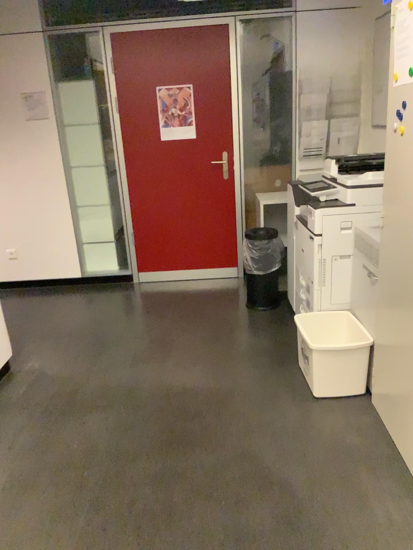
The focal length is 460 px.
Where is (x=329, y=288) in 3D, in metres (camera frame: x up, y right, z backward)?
(-0.11, 0.73, -2.71)

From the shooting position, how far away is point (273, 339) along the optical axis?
3.05 meters

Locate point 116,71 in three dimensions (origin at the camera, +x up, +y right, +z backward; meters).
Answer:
(1.62, -0.73, -3.77)

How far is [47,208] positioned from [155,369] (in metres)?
2.08

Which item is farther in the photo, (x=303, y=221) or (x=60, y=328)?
(x=60, y=328)

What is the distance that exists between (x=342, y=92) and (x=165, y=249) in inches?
78.7

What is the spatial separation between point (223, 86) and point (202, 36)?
0.41m

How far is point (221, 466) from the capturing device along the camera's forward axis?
6.42 feet

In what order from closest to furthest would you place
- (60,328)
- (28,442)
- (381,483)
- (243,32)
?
(381,483)
(28,442)
(60,328)
(243,32)

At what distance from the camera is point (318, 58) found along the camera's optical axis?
12.1 feet

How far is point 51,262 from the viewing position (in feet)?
14.1

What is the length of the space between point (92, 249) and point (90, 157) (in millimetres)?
851

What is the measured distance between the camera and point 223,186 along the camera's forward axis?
4012 mm

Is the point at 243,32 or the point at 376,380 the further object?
the point at 243,32

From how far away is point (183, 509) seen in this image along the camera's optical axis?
175 centimetres

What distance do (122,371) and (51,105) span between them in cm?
238

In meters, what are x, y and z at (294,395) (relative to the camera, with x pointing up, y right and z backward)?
(-0.67, 0.47, -2.42)

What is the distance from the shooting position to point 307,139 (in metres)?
3.78

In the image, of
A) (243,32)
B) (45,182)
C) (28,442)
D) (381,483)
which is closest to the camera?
(381,483)

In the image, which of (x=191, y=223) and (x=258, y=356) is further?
(x=191, y=223)

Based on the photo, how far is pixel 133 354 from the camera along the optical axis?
297cm

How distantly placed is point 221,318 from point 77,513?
187 cm

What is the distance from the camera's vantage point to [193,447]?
82.4 inches
